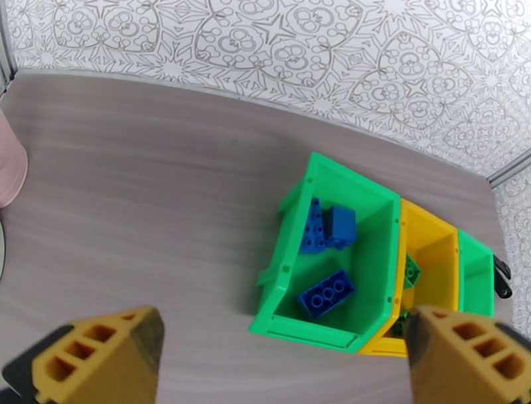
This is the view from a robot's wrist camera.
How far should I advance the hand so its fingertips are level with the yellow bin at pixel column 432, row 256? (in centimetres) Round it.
20 centimetres along the approach axis.

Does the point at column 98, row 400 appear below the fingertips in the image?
Yes.

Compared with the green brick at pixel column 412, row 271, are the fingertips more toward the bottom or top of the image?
The fingertips are closer to the bottom edge than the green brick at pixel column 412, row 271.

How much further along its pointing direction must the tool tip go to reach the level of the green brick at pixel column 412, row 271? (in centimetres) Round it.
19 centimetres in the pointing direction.

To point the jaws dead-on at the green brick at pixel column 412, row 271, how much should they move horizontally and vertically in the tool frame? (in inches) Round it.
The in-plane displacement from the gripper axis to the green brick at pixel column 412, row 271 amounts to 7 inches right and 6 inches down.

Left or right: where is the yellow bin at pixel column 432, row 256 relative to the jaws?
The answer is right.

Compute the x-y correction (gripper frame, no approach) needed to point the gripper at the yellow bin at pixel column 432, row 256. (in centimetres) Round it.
The sideways and vertical offset from the gripper's axis to the yellow bin at pixel column 432, row 256 is 22 centimetres right and 15 centimetres down.

